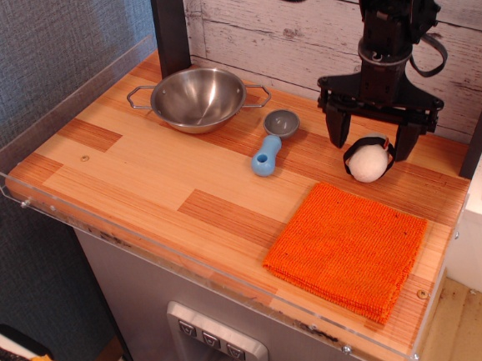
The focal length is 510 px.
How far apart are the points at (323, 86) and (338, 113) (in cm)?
2.7
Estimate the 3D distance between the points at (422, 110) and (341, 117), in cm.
6.7
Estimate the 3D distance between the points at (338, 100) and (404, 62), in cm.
7.5
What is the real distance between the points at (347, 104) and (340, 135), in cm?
3.2
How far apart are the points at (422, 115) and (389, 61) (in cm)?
6.5
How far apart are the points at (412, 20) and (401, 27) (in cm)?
1.2
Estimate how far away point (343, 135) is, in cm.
46.9
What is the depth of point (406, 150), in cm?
43.9
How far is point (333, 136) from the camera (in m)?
0.462
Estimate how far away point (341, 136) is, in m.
0.461
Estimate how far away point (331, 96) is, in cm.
43.6
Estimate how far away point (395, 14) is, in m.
0.352
